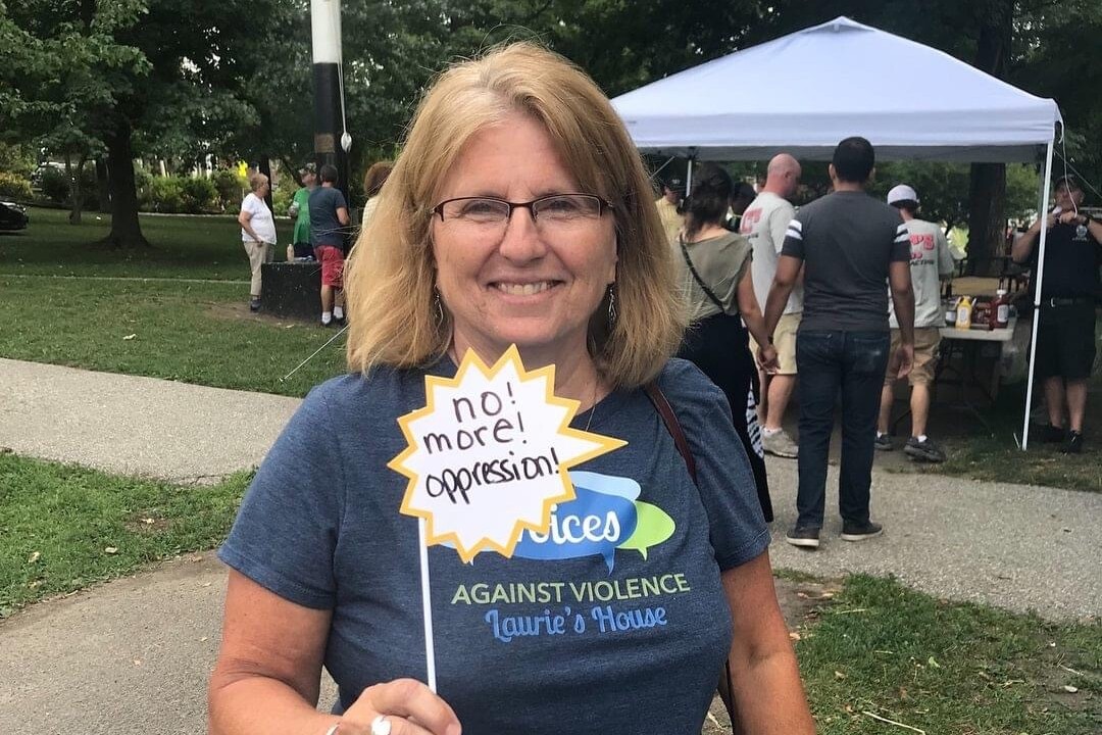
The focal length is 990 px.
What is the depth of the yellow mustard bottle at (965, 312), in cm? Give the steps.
Edges: (965, 295), (962, 329)
True span ≈ 26.0 cm
Span in the image = √((965 − 962)² + (329 − 295)²) = 34 px
Depth = focal length × true span ÷ span in the image = 990 × 26.0 ÷ 34 = 757.1 cm
